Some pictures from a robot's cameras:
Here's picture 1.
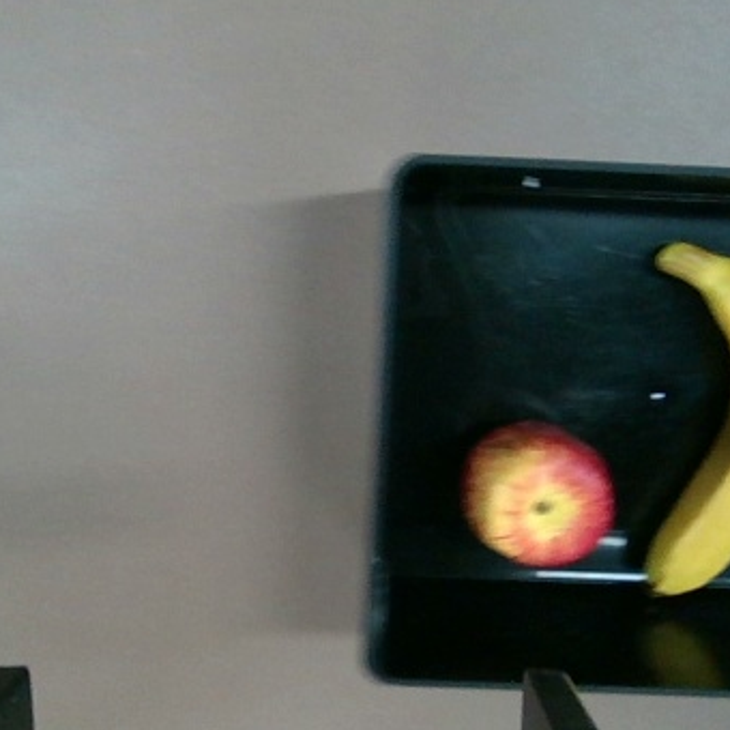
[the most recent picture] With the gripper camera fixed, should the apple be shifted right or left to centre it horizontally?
left

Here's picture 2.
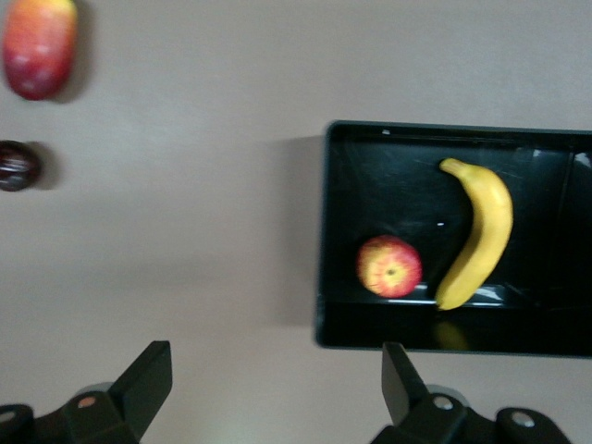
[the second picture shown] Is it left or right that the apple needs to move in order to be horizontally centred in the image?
left

